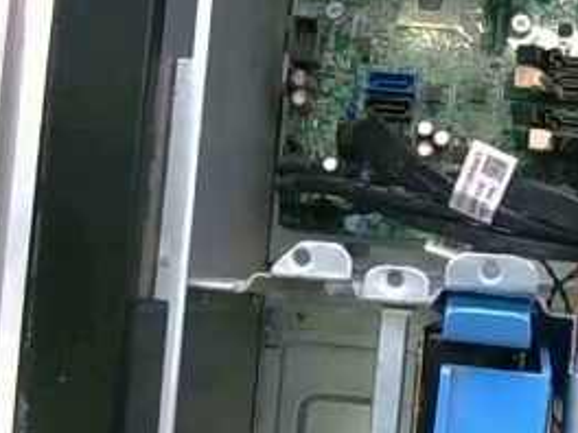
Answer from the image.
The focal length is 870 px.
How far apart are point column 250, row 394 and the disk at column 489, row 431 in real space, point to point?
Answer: 0.164 m
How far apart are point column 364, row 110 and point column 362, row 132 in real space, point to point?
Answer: 0.045 m
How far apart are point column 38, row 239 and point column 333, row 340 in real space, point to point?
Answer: 0.174 m
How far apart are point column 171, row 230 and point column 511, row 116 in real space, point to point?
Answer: 0.170 m
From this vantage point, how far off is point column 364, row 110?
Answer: 0.309 m
